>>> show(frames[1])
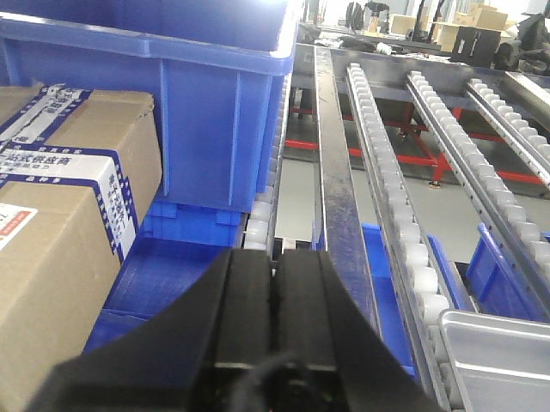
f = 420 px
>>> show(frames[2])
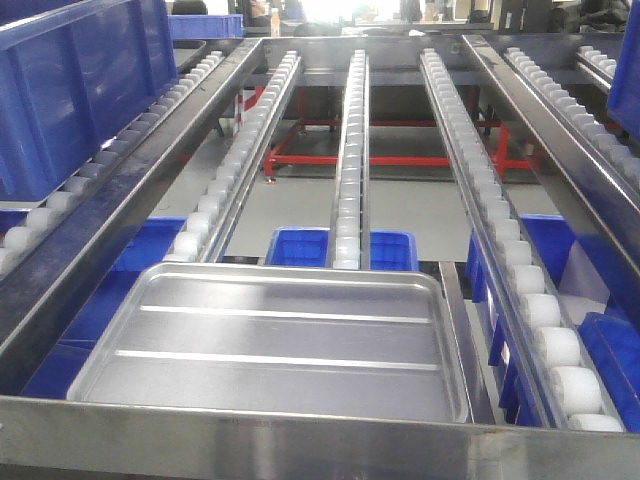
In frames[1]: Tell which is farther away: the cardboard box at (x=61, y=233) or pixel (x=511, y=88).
It would be pixel (x=511, y=88).
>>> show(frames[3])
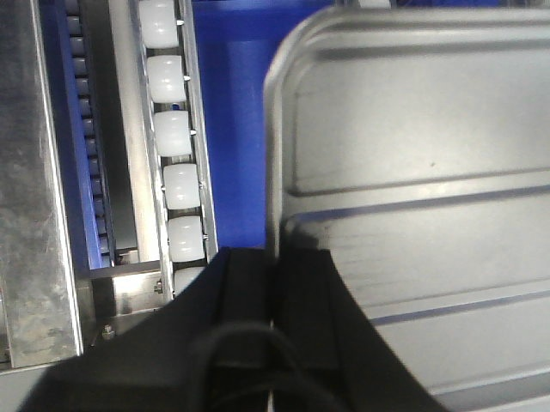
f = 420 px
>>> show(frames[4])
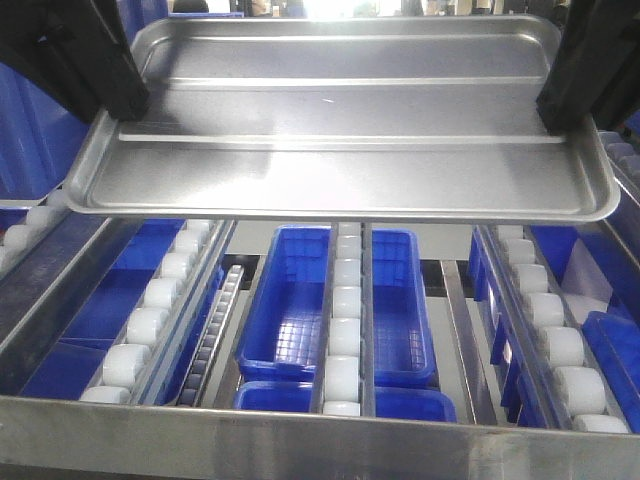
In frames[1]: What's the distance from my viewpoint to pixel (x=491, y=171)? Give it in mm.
About 612 mm.
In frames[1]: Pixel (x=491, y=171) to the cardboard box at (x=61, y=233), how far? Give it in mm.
Roughly 576 mm.
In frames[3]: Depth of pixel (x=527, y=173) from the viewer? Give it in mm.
Approximately 128 mm.
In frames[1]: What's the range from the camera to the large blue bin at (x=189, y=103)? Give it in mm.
Estimated at 372 mm.
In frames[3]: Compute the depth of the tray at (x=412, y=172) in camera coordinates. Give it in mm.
About 121 mm from the camera.
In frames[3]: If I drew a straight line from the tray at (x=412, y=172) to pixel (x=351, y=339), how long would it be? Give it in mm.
That's roughly 61 mm.
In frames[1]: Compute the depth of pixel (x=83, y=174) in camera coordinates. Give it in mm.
287 mm.
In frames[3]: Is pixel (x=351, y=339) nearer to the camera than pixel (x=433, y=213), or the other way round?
Pixel (x=351, y=339) is closer.
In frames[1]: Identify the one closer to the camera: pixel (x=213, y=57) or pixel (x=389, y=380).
Should be pixel (x=389, y=380).
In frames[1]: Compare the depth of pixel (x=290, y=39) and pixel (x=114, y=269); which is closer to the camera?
Pixel (x=114, y=269) is nearer.
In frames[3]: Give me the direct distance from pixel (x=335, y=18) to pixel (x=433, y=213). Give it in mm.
Somewhere around 65 mm.
